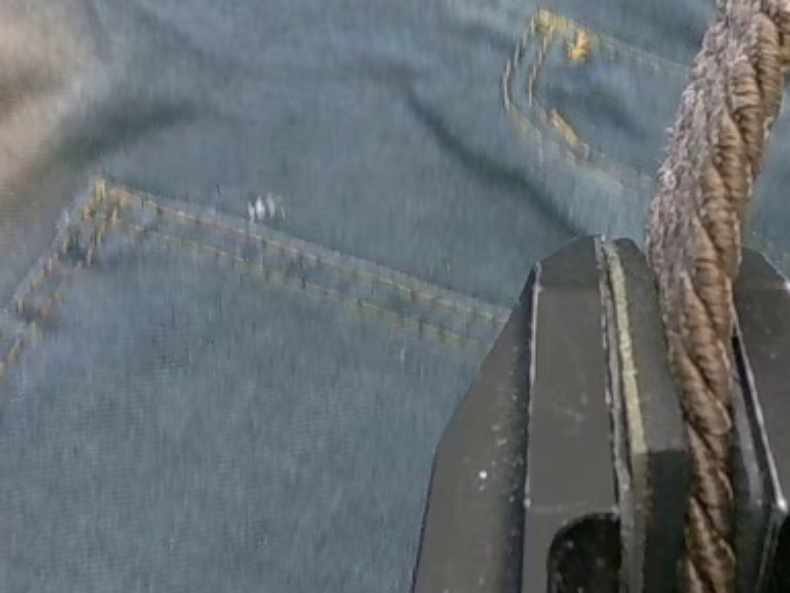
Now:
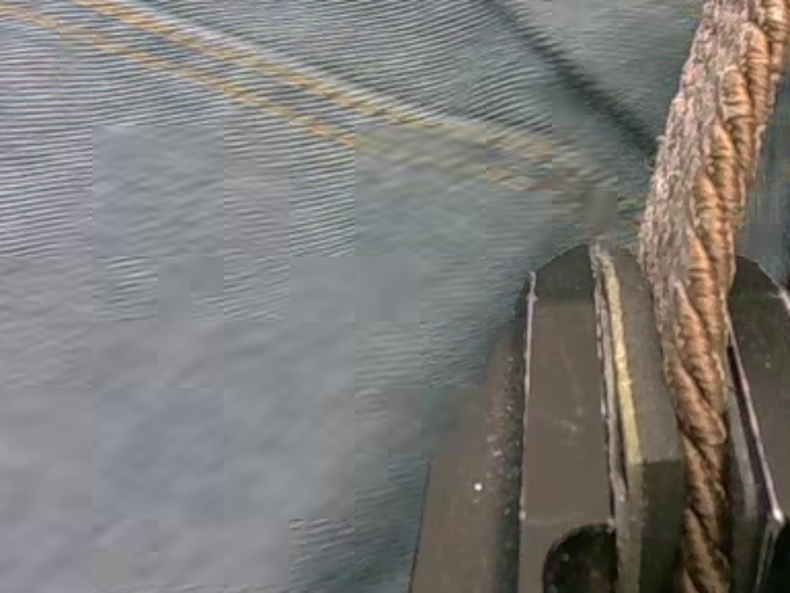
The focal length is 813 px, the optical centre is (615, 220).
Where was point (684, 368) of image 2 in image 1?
moved
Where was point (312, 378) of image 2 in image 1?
hidden
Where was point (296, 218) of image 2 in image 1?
[408, 407]
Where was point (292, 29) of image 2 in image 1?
[402, 250]
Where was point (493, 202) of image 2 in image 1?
hidden
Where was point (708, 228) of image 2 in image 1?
moved
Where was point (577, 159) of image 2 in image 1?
hidden
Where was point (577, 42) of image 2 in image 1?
hidden
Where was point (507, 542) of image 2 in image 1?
on the gripper
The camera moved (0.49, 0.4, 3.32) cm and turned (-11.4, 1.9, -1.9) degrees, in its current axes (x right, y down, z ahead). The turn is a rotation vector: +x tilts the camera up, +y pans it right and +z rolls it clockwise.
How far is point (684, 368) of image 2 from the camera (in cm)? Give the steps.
Match in image 1: it moved, so can't triangulate
Depth by eye ≈ 6.7 cm
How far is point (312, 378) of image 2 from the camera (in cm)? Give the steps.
Match in image 1: hidden, so can't triangulate
Depth by eye ≈ 12.7 cm
